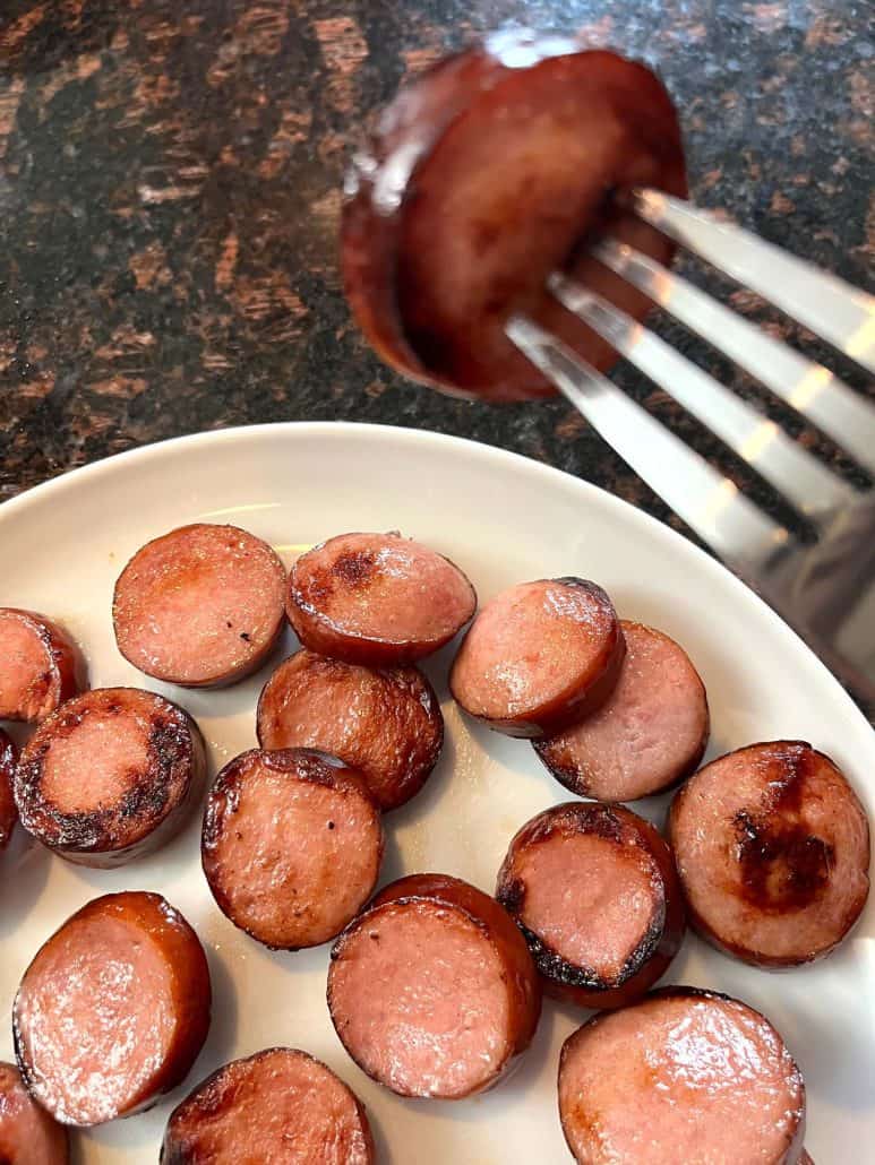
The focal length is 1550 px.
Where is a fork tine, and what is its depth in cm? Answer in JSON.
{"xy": [713, 404], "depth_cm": 15.2}
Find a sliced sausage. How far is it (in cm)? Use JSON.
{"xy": [503, 206], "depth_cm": 14.6}
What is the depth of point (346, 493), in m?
0.200
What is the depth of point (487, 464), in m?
0.195
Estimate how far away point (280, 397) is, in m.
0.217
